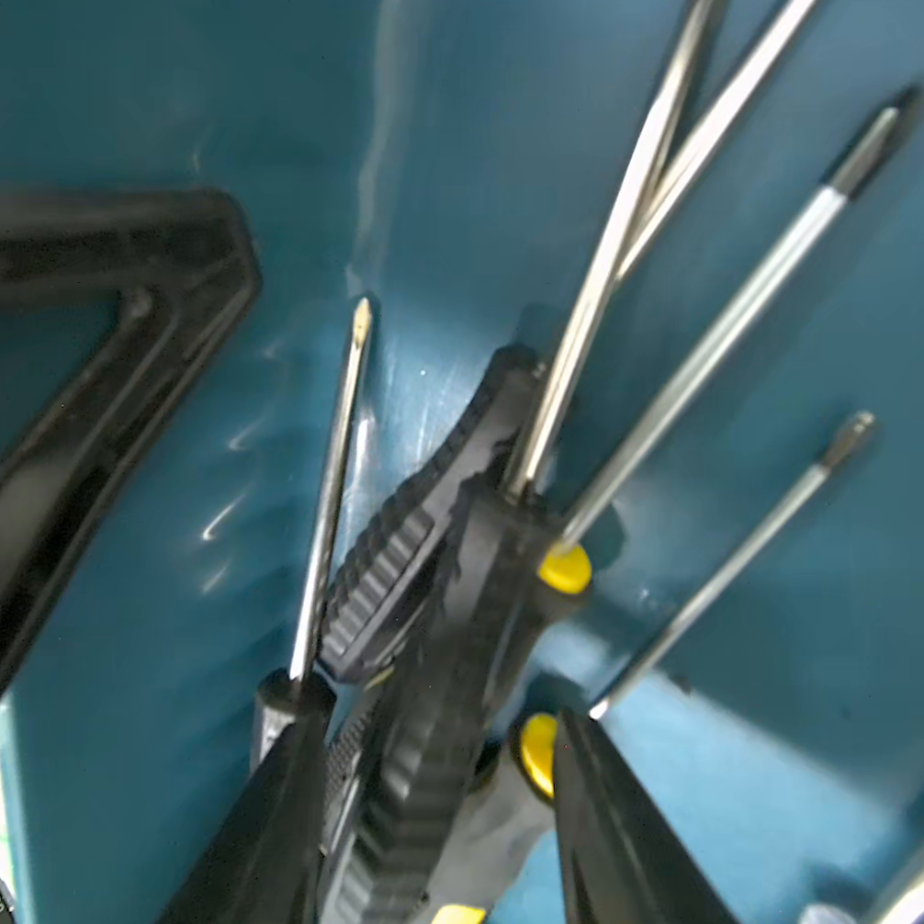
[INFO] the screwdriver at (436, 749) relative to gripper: Right 0.0 cm, up 0.0 cm, forward 0.1 cm.
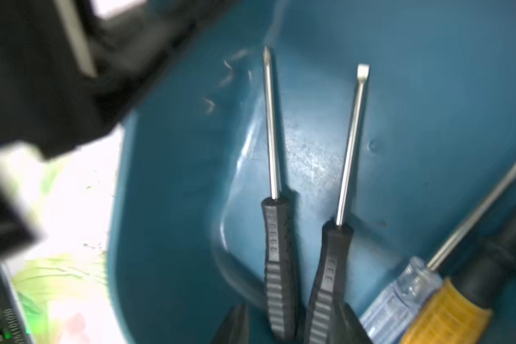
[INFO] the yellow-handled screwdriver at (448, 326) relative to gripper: Right 6.7 cm, down 2.0 cm, forward 1.3 cm.
